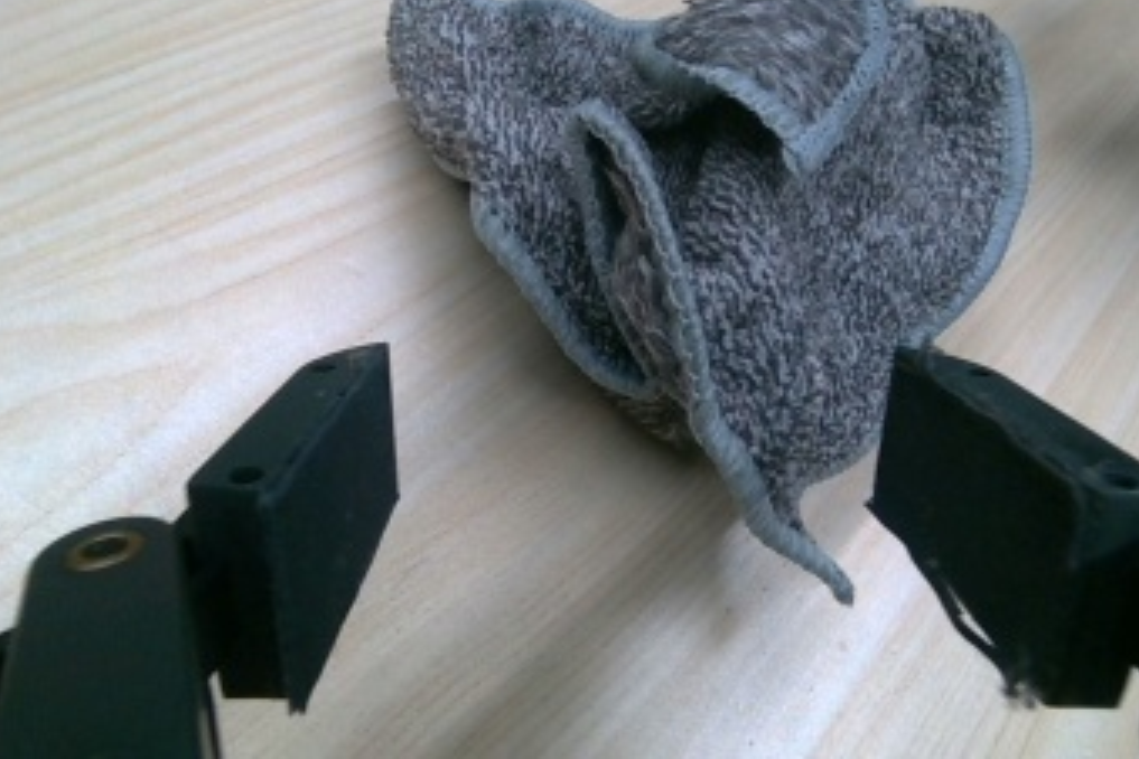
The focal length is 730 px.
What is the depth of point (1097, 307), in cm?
22.8
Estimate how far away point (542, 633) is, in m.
0.135
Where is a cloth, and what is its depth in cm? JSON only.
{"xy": [737, 189], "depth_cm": 13.3}
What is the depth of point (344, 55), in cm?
20.1
